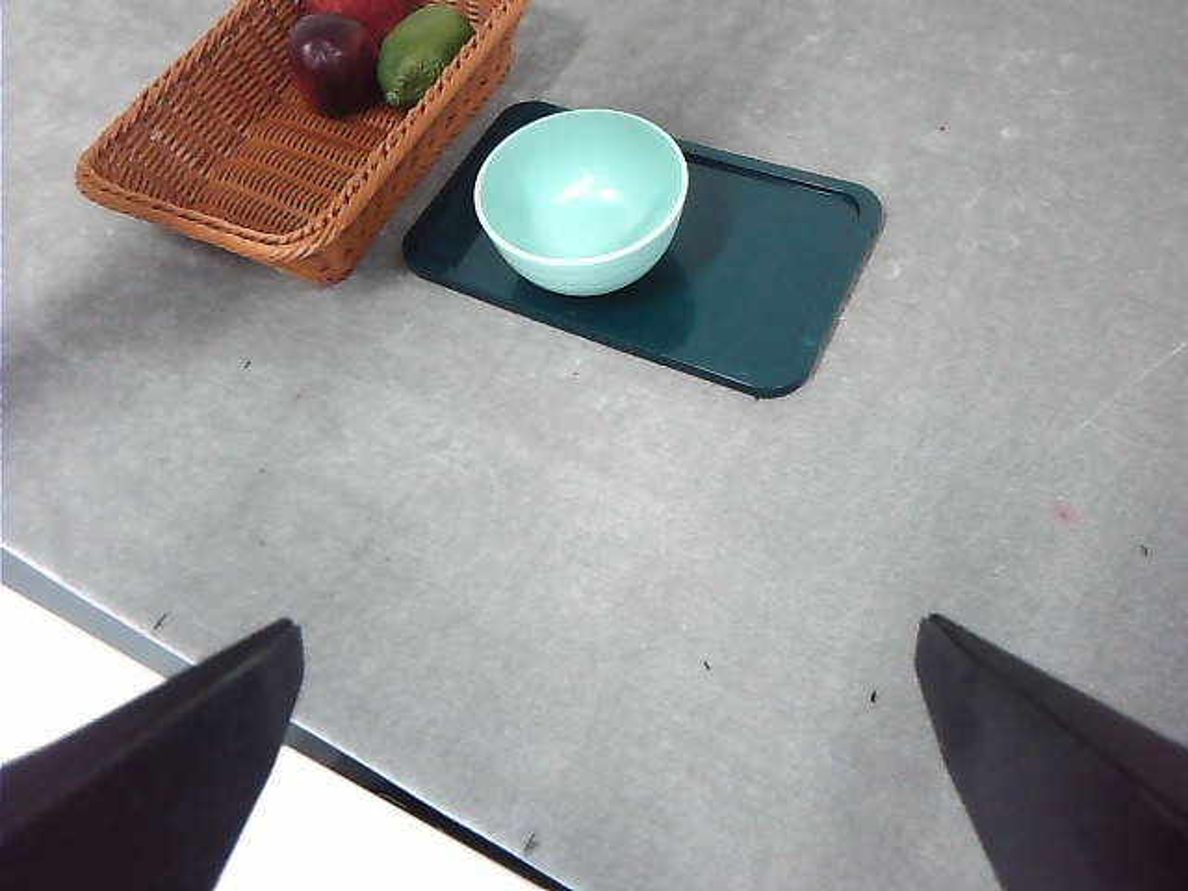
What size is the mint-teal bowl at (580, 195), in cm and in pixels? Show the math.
Physical size ≈ 12.1 cm
Edges: (501, 255), (673, 141)
Size in pixels = √((673 − 501)² + (255 − 141)²) = 206 px
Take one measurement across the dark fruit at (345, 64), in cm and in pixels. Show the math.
Physical size ≈ 5.4 cm
Edges: (292, 67), (376, 63)
Size in pixels = √((376 − 292)² + (67 − 63)²) = 84 px
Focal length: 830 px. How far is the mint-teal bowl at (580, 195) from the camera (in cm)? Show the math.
Distance = focal length × physical size / size in pixels = 830 × 12.1 / 206 = 48.8 cm
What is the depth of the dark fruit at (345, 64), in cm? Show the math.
Distance = focal length × physical size / size in pixels = 830 × 5.4 / 84 = 53.4 cm
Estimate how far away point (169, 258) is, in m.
0.552
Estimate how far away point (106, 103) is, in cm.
64.2
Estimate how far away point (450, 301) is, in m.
0.513
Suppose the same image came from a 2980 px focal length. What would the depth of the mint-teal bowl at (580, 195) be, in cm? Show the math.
Distance = focal length × physical size / size in pixels = 2980 × 12.1 / 206 = 175.0 cm
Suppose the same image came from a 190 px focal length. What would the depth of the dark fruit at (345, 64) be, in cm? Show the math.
Distance = focal length × physical size / size in pixels = 190 × 5.4 / 84 = 12.2 cm
